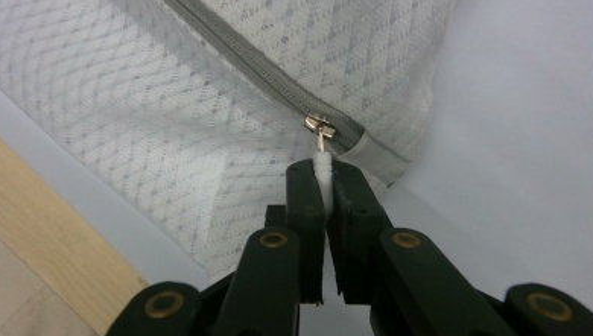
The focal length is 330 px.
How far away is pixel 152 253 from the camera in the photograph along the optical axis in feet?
0.478

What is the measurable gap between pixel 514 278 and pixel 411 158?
6.3cm

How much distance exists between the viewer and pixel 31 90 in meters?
0.147

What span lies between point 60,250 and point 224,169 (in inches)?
3.62

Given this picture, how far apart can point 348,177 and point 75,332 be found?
201mm

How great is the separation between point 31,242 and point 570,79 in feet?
0.806

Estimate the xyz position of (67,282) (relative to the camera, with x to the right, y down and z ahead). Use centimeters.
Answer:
(-10.5, 5.2, 14.9)

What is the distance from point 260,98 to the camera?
0.431 feet

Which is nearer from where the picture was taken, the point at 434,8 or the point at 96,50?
the point at 434,8

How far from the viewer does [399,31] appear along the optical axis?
114 millimetres

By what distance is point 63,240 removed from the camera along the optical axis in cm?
15.2

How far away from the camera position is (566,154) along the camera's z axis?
13.1cm

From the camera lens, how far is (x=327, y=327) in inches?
5.37

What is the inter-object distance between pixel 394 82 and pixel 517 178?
6.5 centimetres

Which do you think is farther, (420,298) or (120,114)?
(120,114)

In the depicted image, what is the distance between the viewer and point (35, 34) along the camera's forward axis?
14.7 centimetres

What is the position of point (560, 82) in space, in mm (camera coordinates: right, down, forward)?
(105, -34, 132)

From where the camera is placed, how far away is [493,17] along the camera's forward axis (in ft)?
0.439

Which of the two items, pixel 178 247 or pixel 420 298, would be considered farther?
pixel 178 247

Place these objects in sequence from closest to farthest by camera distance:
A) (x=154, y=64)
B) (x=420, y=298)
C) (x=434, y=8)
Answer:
(x=420, y=298) < (x=434, y=8) < (x=154, y=64)

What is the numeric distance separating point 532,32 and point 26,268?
289 mm

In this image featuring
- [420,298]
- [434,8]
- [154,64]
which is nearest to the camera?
[420,298]

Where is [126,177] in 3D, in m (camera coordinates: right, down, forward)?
(-0.074, 0.004, 0.143)
